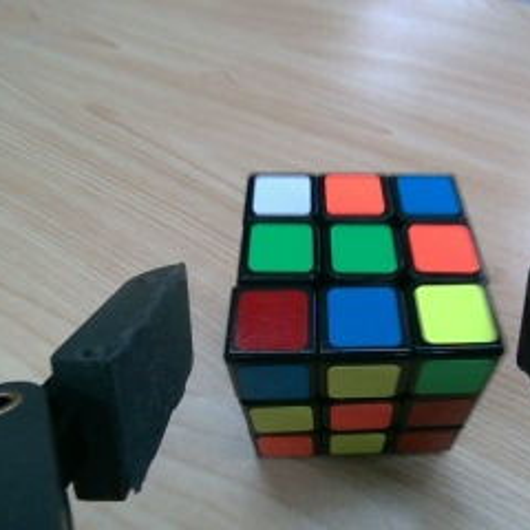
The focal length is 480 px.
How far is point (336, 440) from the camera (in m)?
0.126
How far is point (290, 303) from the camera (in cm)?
8.7
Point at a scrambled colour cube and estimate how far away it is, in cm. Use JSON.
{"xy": [358, 290], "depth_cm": 9.0}
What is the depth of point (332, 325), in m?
0.098
